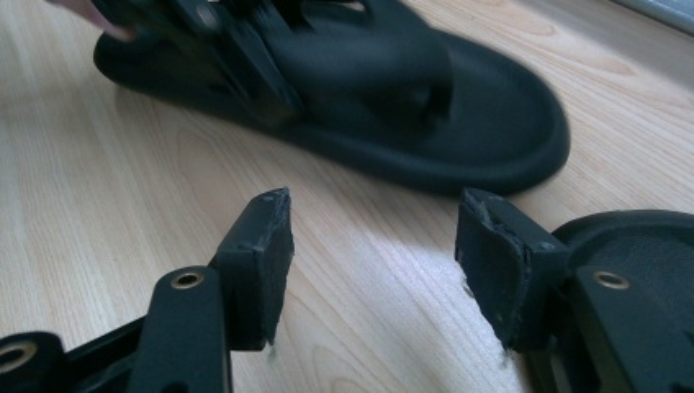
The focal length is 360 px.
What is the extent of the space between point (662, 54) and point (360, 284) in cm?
21.4

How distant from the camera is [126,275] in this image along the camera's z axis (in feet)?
0.592

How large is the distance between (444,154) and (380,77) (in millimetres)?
54

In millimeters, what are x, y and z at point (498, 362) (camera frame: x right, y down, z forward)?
(60, 66, 139)

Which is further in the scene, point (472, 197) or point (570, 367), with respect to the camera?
point (472, 197)

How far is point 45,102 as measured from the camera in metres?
0.257

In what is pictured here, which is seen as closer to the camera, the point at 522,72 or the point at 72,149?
the point at 522,72

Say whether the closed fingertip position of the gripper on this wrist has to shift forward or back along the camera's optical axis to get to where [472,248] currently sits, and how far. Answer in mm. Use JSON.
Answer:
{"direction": "back", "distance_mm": 22}

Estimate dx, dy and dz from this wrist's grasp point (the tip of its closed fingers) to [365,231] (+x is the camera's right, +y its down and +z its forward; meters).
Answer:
(0.001, 0.011, 0.062)

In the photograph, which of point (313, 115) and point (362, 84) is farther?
point (313, 115)

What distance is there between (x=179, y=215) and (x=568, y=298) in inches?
7.25

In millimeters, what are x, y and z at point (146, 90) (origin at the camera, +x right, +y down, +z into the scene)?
(-128, -68, 228)

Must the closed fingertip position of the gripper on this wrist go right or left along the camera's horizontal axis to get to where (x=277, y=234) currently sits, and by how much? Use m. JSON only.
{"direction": "left", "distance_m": 0.024}

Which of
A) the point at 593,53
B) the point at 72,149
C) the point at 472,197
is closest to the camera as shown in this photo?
the point at 472,197

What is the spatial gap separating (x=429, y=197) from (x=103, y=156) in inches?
7.94

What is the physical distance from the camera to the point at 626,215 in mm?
141

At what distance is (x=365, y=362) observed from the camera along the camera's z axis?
0.146 metres

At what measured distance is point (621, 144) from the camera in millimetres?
178

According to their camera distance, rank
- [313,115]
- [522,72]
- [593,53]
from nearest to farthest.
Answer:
1. [313,115]
2. [522,72]
3. [593,53]

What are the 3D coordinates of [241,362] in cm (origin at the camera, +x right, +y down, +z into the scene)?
(-4.5, 7.2, 15.2)

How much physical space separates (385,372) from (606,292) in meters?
0.101

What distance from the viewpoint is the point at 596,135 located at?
7.17 inches

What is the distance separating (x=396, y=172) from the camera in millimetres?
167

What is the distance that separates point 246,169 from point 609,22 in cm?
23.9

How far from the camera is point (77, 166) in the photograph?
0.223 metres

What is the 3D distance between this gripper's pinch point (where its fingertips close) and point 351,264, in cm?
6.1

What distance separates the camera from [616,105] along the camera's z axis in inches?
7.45
